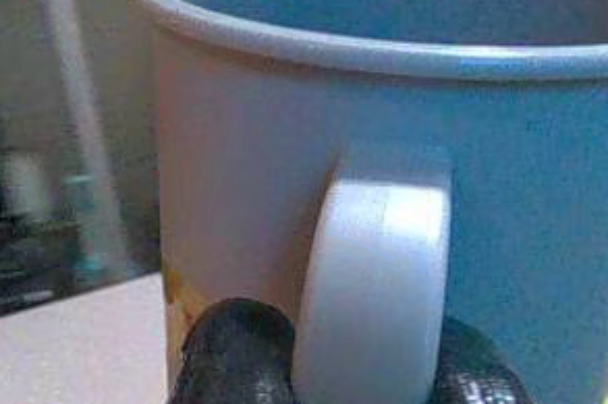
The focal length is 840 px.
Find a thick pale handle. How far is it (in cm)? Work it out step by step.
Location: (376, 274)
Edge pixels: (297, 326), (437, 345)
Span in the image = sqrt((437 - 297)^2 + (345 - 326)^2) = 141 px
True span ≈ 1.3 cm
Distance from the camera = focal length * true span / span in the image = 840 * 1.3 / 141 = 7.7 cm
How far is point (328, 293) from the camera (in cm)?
7.5
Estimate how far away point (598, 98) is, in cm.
9.1
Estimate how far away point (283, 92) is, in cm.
9.2
